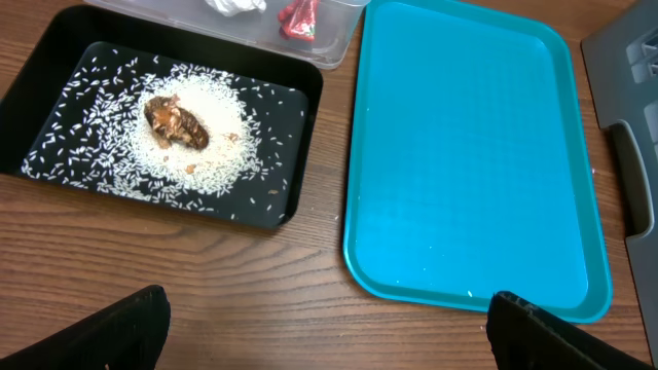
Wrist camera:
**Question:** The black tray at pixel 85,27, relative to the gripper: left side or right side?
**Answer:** left

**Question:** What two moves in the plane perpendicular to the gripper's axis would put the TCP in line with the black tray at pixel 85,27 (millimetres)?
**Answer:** 253 millimetres to the left, 69 millimetres up

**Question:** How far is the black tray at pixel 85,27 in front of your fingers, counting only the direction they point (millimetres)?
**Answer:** about 309 millimetres

